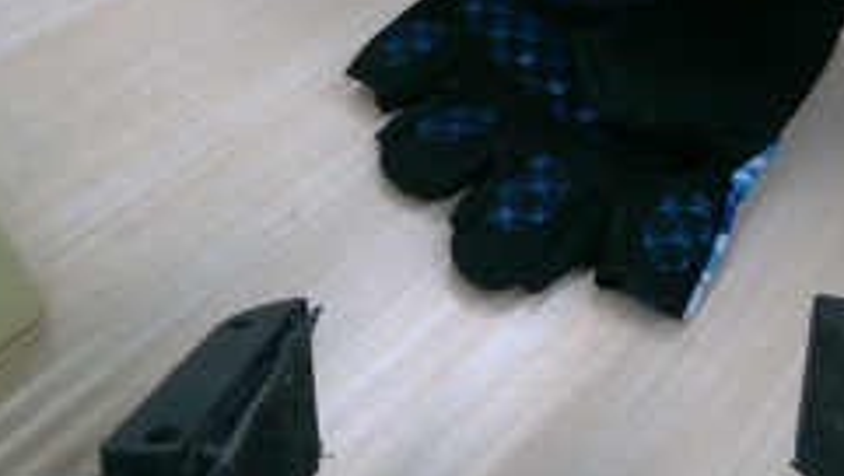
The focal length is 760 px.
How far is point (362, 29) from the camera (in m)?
0.183
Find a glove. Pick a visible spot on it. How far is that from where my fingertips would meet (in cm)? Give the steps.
Where the fingertips would meet: pixel (569, 334), depth ≈ 11.2 cm
Glove: pixel (597, 75), depth ≈ 16.3 cm
Forward = object depth − fingertip depth = 16.3 − 11.2 = 5.1 cm
Right of the fingertips ≈ 1.1 cm
Down from the fingertips ≈ -5.3 cm
Distance = √(forward² + right² + down²) = √(5.1² + 1.1² + (-5.3)²) = 7.4 cm
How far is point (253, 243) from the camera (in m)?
0.147
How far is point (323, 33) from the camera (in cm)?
18.1
